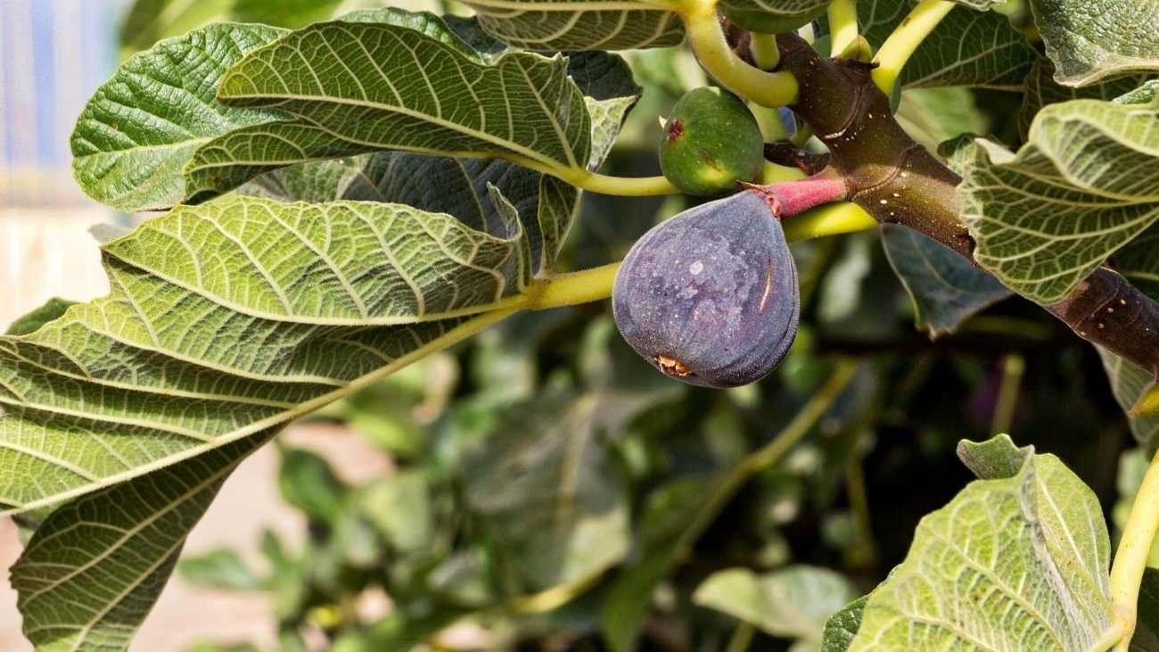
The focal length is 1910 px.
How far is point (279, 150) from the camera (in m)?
0.493
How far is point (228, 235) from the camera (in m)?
0.486
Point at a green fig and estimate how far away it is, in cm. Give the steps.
Pixel: (711, 143)
Opposite edges: (707, 195), (714, 88)
Span in pixels = √((714 − 707)² + (195 − 88)²) = 107 px
Real span ≈ 2.6 cm
Depth = focal length × real span / span in pixels = 1910 × 2.6 / 107 = 46.4 cm
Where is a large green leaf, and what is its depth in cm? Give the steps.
Pixel: (394, 103)
Opposite edges: (224, 103), (582, 99)
Span in pixels = √((582 − 224)² + (103 − 99)²) = 358 px
Real span ≈ 8.9 cm
Depth = focal length × real span / span in pixels = 1910 × 8.9 / 358 = 47.5 cm
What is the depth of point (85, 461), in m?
0.517
